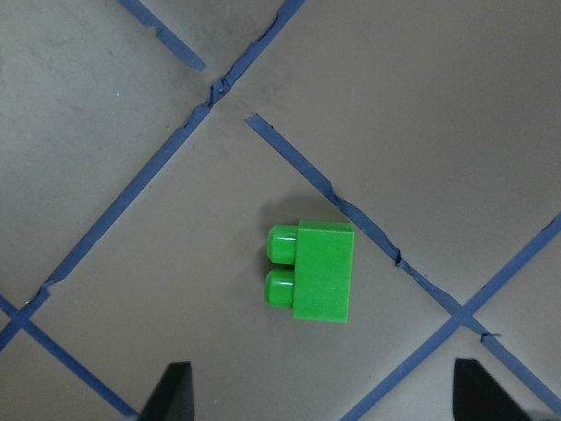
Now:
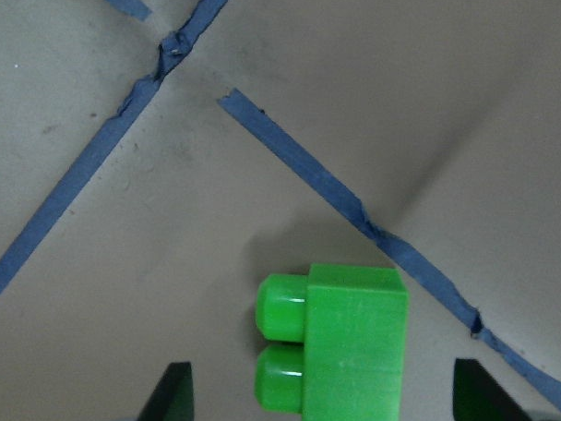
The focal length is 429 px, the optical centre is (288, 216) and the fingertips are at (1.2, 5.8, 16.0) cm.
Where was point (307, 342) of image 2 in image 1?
[296, 262]
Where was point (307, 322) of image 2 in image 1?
[297, 251]
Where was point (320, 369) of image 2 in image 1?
[303, 278]
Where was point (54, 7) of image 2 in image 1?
[146, 61]
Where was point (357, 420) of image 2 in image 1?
[324, 307]
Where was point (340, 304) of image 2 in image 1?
[316, 239]
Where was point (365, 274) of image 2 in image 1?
[332, 225]
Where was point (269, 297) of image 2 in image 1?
[275, 237]
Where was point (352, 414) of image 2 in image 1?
[321, 304]
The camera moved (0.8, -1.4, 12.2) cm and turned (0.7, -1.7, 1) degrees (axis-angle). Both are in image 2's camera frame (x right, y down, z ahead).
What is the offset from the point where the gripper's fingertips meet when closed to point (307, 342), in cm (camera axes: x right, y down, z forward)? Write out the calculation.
Same point in image 1: (296, 262)
Lens distortion: small
With the camera's turn undone = (296, 262) rotated by (-0.7, 1.7, -1) degrees = (310, 267)
Parallax in y = 267 − 342 = -75 px
Pixels from centre = 267 − 216 = 51 px
Depth = (focal length × move down − pixels from centre × move ahead) / parallax = (429 × (-1.4) − 51 × 12.2) / (-75) = (-600.6 − 622.2) / (-75) = -1222.8 / (-75) = 16.3 cm
Right of the camera = (x − centre x) × depth / focal length = (307 − 288) × 16.3 / 429 = 0.7 cm
Down from the camera = (y − centre y) × depth / focal length = (342 − 216) × 16.3 / 429 = 4.8 cm
From the fingertips = (right, down, depth) − fingertips = (0.7, 4.8, 16.3) − (1.2, 5.8, 16.0) = (-0.5, -1.0, 0.3) cm
Between the fingers? yes
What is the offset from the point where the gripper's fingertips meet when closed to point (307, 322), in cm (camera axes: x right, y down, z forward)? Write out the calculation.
Same point in image 1: (297, 251)
Lens distortion: small
With the camera's turn undone = (297, 251) rotated by (-0.7, 1.7, -1) degrees = (310, 256)
Parallax in y = 256 − 322 = -66 px
Pixels from centre = 256 − 216 = 40 px
Depth = (focal length × move down − pixels from centre × move ahead) / parallax = (429 × (-1.4) − 40 × 12.2) / (-66) = (-600.6 − 488) / (-66) = -1088.6 / (-66) = 16.5 cm
Right of the camera = (x − centre x) × depth / focal length = (307 − 288) × 16.5 / 429 = 0.7 cm
Down from the camera = (y − centre y) × depth / focal length = (322 − 216) × 16.5 / 429 = 4.1 cm
From the fingertips = (right, down, depth) − fingertips = (0.7, 4.1, 16.5) − (1.2, 5.8, 16.0) = (-0.5, -1.7, 0.5) cm
Between the fingers? maybe
